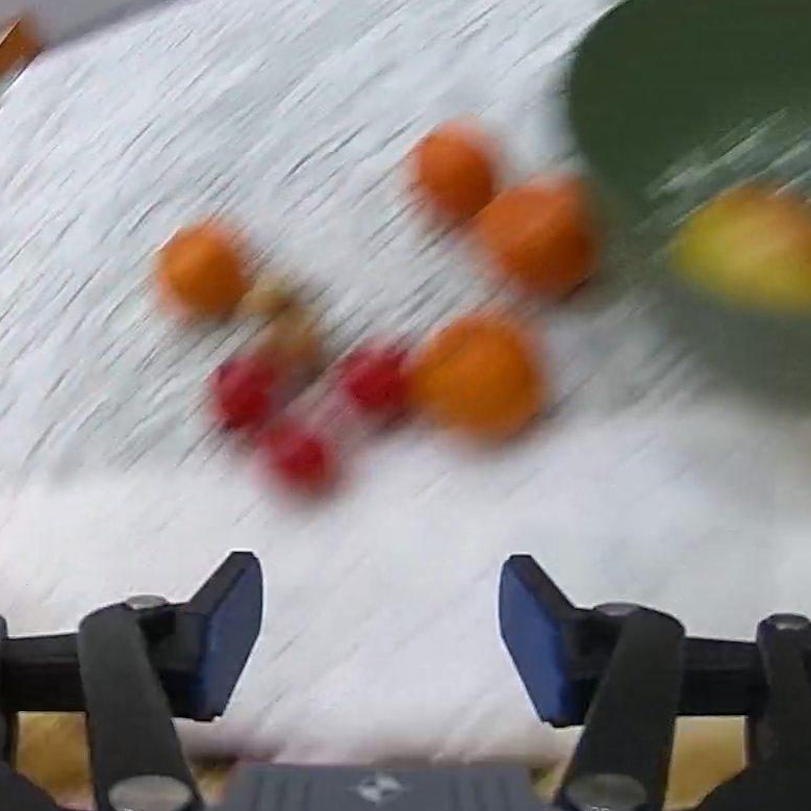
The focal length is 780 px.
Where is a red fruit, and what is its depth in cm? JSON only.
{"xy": [372, 374], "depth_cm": 28.4}
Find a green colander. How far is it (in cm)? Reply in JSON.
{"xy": [707, 82], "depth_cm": 29.4}
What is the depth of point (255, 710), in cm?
25.1
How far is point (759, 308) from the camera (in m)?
0.179
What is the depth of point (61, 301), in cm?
42.3
